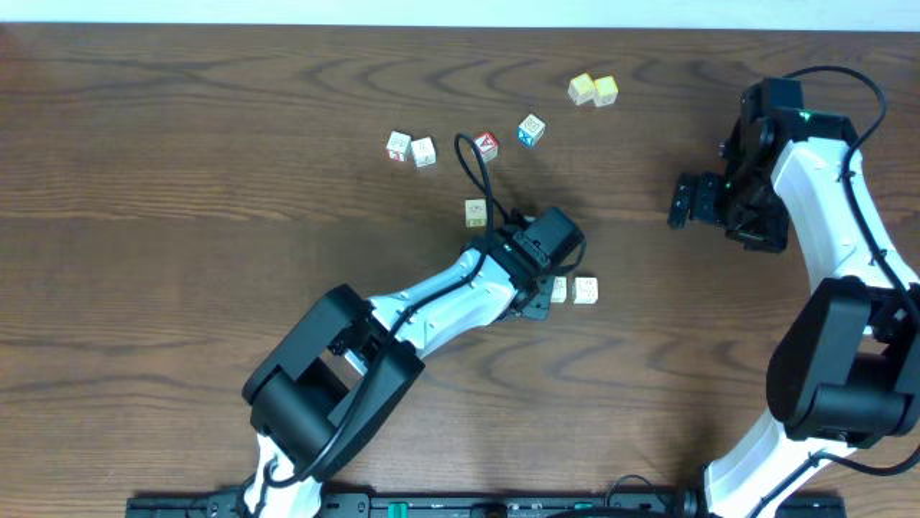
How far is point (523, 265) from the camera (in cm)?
65.7
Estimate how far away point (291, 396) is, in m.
0.485
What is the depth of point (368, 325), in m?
0.498
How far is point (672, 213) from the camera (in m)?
0.810
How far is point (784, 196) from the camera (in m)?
0.605
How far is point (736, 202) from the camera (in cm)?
73.6
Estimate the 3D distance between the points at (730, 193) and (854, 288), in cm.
28.9
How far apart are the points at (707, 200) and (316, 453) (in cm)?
54.9
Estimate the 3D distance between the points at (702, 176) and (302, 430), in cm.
56.5
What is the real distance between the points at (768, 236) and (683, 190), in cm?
11.2
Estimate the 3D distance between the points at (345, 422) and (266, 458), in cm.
12.4
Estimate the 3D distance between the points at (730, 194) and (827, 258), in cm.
23.8
